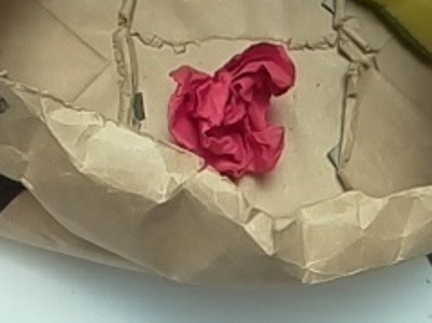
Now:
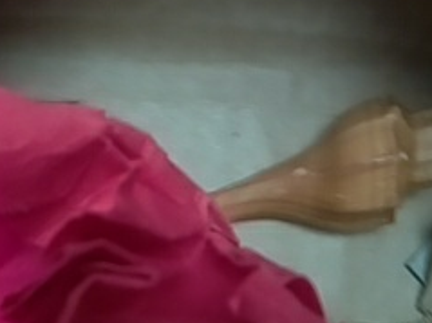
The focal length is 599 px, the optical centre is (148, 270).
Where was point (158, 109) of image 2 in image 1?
out of view
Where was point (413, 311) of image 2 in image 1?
[330, 29]
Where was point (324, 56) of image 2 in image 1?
out of view
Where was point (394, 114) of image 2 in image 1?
out of view
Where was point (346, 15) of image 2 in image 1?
out of view
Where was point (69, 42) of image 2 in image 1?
out of view
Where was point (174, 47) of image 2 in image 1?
out of view
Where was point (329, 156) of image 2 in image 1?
out of view
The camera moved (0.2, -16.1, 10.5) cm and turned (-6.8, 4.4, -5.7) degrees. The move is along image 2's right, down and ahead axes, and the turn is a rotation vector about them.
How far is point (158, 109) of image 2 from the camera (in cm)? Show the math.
Match in image 1: out of view, so can't triangulate
Depth by eye ≈ 16.9 cm
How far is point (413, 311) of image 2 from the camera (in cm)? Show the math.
Match in image 1: (330, 29)
Lens distortion: too large to triangulate
Depth by eye ≈ 18.3 cm
